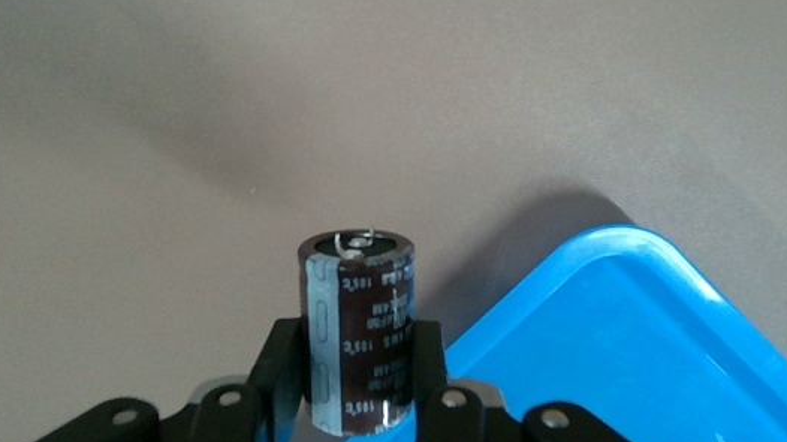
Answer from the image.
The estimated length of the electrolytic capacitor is 0.05 m.
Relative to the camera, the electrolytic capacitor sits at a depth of 0.14 m.
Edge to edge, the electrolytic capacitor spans 0.03 m.
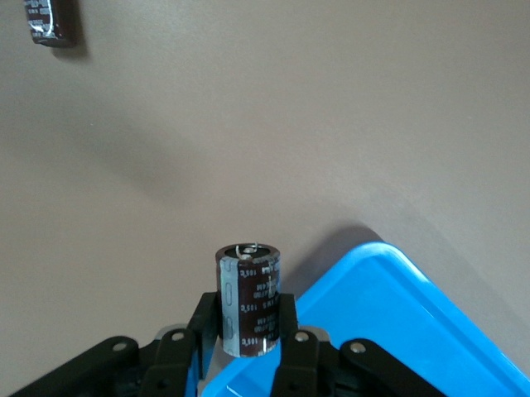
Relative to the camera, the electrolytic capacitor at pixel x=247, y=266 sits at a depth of 0.14 m.
